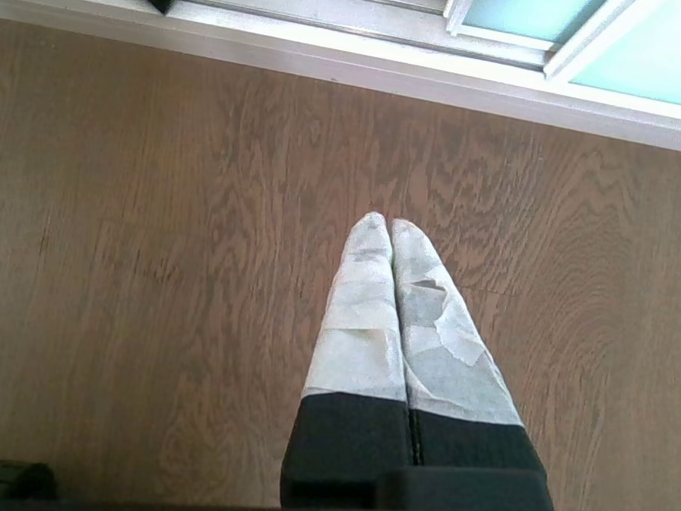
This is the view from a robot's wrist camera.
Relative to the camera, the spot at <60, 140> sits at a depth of 61.5 centimeters.
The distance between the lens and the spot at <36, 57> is 61.9 centimeters.
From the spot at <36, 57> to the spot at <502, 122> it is 60.3 centimeters.
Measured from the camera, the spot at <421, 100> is 62.9 centimeters away.
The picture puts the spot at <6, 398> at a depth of 59.7 centimeters.
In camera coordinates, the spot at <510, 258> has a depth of 62.6 centimeters.
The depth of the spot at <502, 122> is 63.1 centimeters.
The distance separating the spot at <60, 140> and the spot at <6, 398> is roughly 32.7 centimeters.
